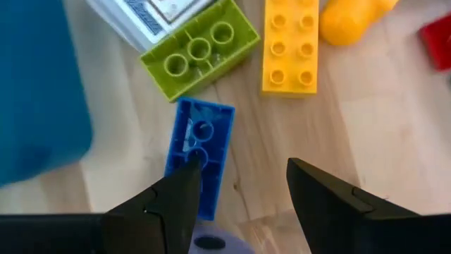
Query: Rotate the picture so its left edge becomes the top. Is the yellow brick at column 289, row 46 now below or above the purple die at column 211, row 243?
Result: below
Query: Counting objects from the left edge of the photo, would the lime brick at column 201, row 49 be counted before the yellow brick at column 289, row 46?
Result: yes
